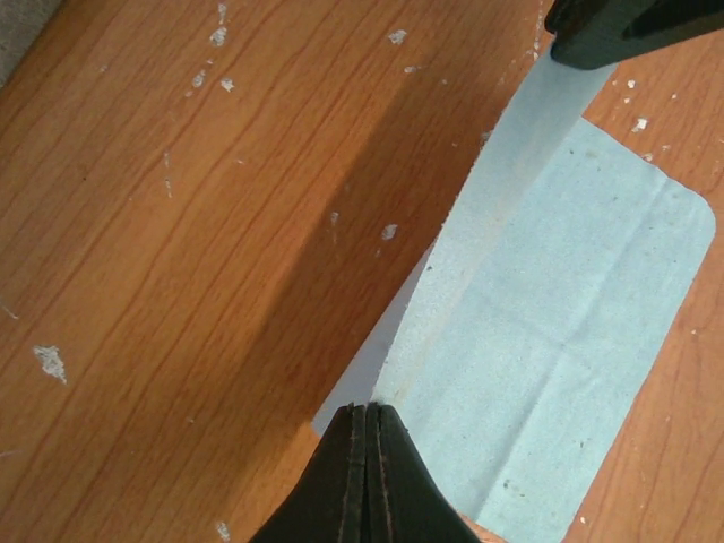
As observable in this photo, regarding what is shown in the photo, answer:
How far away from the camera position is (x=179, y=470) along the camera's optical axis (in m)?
0.13

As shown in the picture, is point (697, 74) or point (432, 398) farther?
point (697, 74)

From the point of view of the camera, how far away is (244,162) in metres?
0.14

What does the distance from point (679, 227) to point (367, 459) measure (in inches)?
5.65

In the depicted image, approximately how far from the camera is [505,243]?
0.476 feet

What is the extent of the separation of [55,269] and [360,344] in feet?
0.31

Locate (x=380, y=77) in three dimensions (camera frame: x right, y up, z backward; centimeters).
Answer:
(0.8, 6.6, -14.8)

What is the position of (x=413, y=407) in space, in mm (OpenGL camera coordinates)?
(17, -42, -137)

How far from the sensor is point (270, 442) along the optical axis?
0.13m

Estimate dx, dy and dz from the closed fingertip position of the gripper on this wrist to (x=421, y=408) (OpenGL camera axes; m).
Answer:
(0.018, -0.007, -0.042)

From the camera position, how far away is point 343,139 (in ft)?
0.47

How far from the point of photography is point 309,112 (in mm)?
144

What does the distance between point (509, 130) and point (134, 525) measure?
0.16 m

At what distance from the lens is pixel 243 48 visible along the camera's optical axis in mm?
144

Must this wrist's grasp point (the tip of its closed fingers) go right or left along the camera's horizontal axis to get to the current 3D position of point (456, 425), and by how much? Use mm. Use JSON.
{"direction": "right", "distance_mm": 29}

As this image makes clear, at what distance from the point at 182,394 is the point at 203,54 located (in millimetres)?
108

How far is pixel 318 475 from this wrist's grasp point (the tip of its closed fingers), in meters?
0.03

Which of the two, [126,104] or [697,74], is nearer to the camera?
[126,104]

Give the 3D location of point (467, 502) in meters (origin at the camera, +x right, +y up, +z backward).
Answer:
(0.034, -0.071, -0.137)

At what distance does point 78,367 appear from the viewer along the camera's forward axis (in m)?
0.13

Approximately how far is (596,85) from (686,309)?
82 mm

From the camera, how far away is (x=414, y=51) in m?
0.15

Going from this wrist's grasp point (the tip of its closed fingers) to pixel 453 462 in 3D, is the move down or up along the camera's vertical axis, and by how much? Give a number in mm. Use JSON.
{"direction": "down", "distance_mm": 24}

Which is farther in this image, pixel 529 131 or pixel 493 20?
pixel 493 20

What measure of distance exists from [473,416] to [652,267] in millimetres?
81
